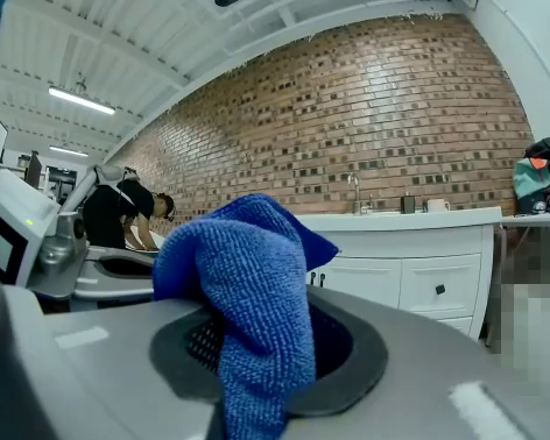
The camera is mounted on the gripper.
What's the z-distance of pixel 177,89 from the camera? A rough figure will do.
Answer:
Somewhere near 1.9 meters.
Answer this for the image: pixel 335,149 closer to the camera than pixel 173,103?
Answer:
yes
Quick check: how far is pixel 252,110 from pixel 204,194? A rough figure will do.
Answer:
About 0.9 meters apart.
Compare pixel 252,110 with pixel 204,194: which one is closer to the camera?
Answer:
Pixel 252,110 is closer to the camera.
Camera distance of pixel 204,170? A rough figure will do.
Answer:
Approximately 1.6 meters.
So is pixel 249,55 further from the camera than 0.5 meters, would you say?
Answer:
yes
